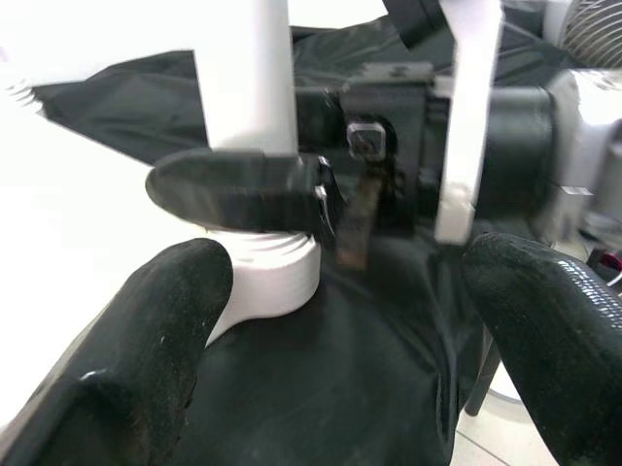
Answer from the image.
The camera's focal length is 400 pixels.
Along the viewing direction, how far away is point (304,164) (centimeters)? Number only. 12.0
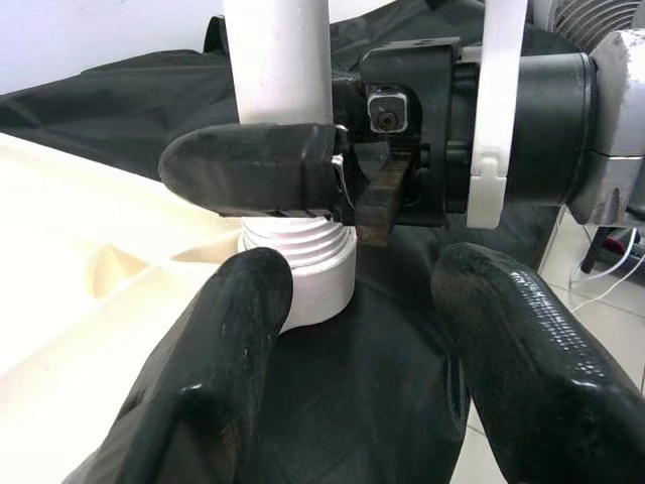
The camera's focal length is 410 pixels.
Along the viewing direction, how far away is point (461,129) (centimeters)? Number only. 11.3
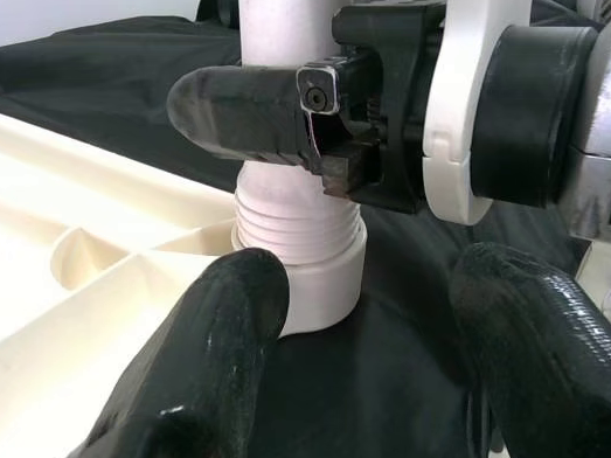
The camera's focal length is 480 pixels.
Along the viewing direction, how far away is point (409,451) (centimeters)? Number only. 16.3
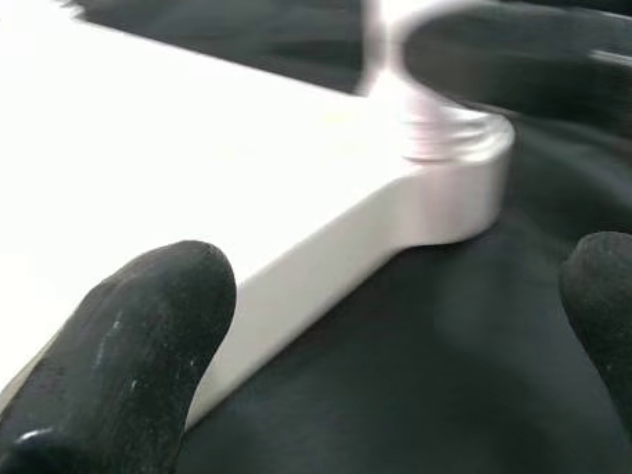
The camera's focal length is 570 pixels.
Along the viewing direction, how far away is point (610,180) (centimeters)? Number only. 22.7
